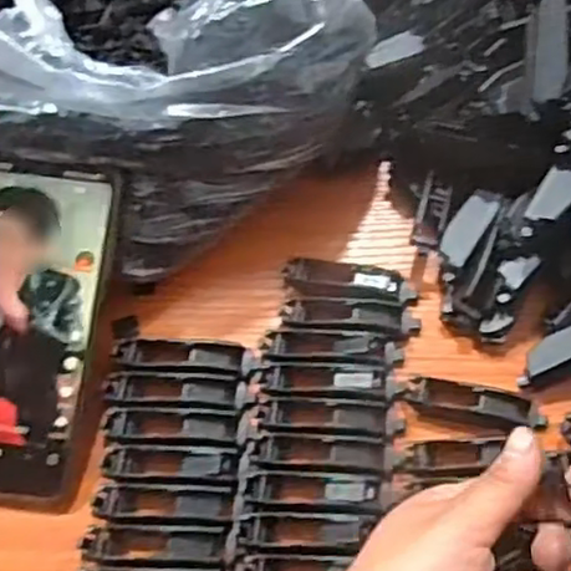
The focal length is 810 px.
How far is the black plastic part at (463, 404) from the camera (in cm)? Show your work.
Edge pixels: (398, 394), (544, 419)
Actual size ≈ 7.6 cm
Apparent size = sqrt((544 - 398)^2 + (419 - 394)^2) = 148 px
Depth = focal length * actual size / apparent size = 810 * 7.6 / 148 = 41.6 cm
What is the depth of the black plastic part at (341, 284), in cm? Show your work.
Edge pixels: (282, 279), (416, 293)
Actual size ≈ 7.5 cm
Apparent size = sqrt((416 - 282)^2 + (293 - 279)^2) = 135 px
Depth = focal length * actual size / apparent size = 810 * 7.5 / 135 = 45.0 cm
